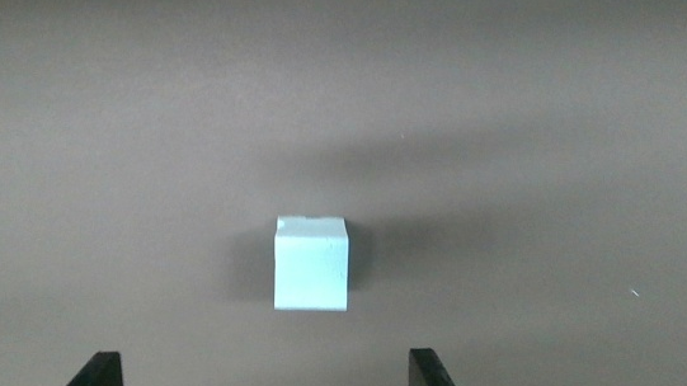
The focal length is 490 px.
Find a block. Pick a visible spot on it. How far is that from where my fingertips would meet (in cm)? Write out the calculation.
Where the fingertips would meet: at (267, 382), depth ≈ 16.4 cm
Block: at (310, 244), depth ≈ 37.9 cm
Forward = object depth - fingertip depth = 37.9 - 16.4 = 21.5 cm
Right of the fingertips ≈ 1.9 cm
Down from the fingertips ≈ -2.5 cm
Distance = √(forward² + right² + down²) = √(21.5² + 1.9² + (-2.5)²) = 21.7 cm
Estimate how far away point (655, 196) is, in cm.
42.9
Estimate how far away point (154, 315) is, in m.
0.46
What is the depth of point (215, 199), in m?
0.43
